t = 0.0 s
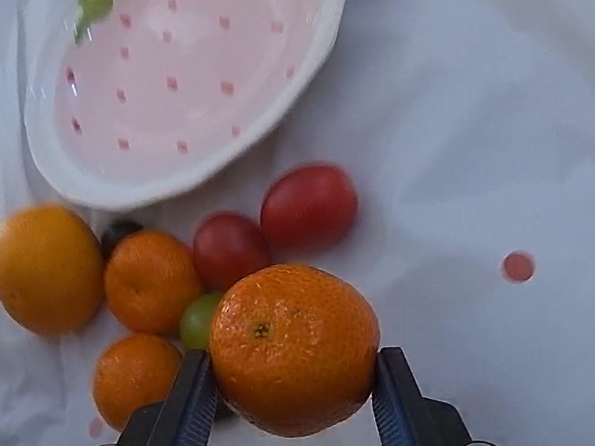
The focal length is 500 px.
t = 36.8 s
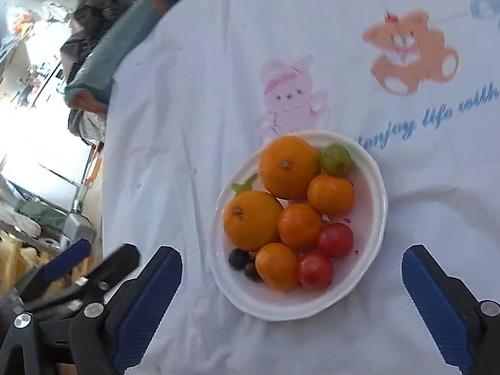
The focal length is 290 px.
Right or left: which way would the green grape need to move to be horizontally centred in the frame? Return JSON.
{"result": "left"}
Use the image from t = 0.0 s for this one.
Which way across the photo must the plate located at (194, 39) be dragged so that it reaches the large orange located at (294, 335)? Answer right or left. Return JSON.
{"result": "right"}
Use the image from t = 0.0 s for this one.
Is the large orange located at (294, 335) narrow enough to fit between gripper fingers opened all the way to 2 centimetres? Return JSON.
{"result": false}
